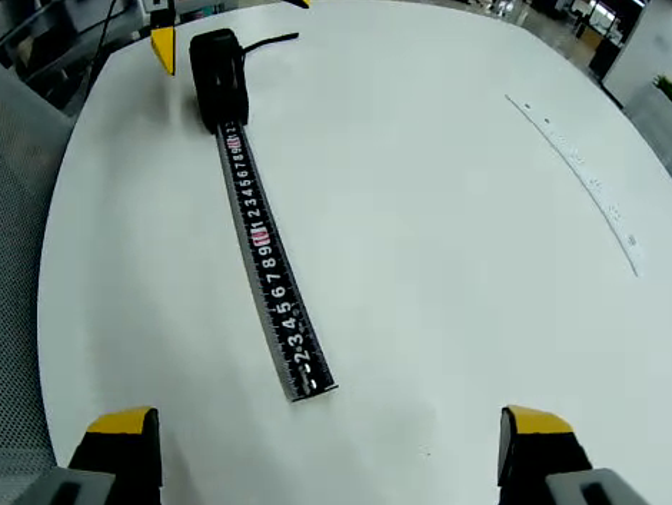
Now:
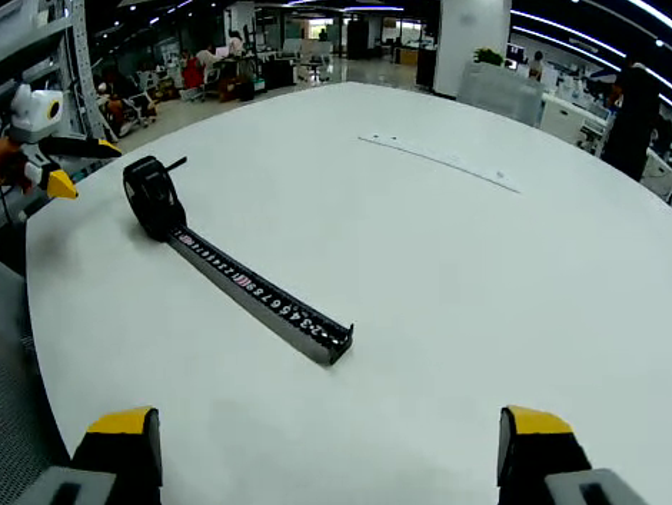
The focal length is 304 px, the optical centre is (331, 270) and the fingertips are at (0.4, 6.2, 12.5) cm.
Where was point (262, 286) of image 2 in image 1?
[277, 257]
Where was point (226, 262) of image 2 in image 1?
[258, 198]
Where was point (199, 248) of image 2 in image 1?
[241, 162]
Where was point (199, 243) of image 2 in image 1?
[244, 155]
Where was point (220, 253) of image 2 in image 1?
[258, 183]
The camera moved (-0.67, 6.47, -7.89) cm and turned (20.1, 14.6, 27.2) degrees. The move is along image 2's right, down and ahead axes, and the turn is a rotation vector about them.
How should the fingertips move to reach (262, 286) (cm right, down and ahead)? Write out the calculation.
In image 1: (277, 257)
Lens distortion: small
Without the rotation = (277, 257) rotated by (-20.1, -14.6, -27.2) degrees = (215, 418)
Parallax in y = 418 - 286 = 132 px
Pixels from centre = 418 - 270 = 148 px
Depth = (focal length * move down - pixels from centre * move ahead) / parallax = (304 * 6.47 - 148 * (-7.89)) / 132 = (1966.88 - (-1167.72)) / 132 = 3134.6 / 132 = 23.7 cm
Right of the camera = (x - centre x) * depth / focal length = (262 - 331) * 23.7 / 304 = -5.4 cm
Down from the camera = (y - centre y) * depth / focal length = (286 - 270) * 23.7 / 304 = 1.2 cm
From the fingertips = (right, down, depth) - fingertips = (-5.4, 1.2, 23.7) - (0.4, 6.2, 12.5) = (-5.8, -5.0, 11.2) cm
If I closed now, would that point be between the fingertips? no
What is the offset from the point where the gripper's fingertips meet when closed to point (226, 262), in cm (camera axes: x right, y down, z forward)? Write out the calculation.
In image 1: (258, 198)
Lens distortion: small
Without the rotation = (258, 198) rotated by (-20.1, -14.6, -27.2) degrees = (169, 366)
Parallax in y = 366 - 262 = 104 px
Pixels from centre = 366 - 270 = 96 px
Depth = (focal length * move down - pixels from centre * move ahead) / parallax = (304 * 6.47 - 96 * (-7.89)) / 104 = (1966.88 - (-757.44)) / 104 = 2724.32 / 104 = 26.2 cm
Right of the camera ≈ -9.4 cm
Down from the camera ≈ -0.7 cm
From the fingertips = (right, down, depth) - fingertips = (-9.4, -0.7, 26.2) - (0.4, 6.2, 12.5) = (-9.8, -6.9, 13.7) cm
If I closed now, would that point be between the fingertips? no
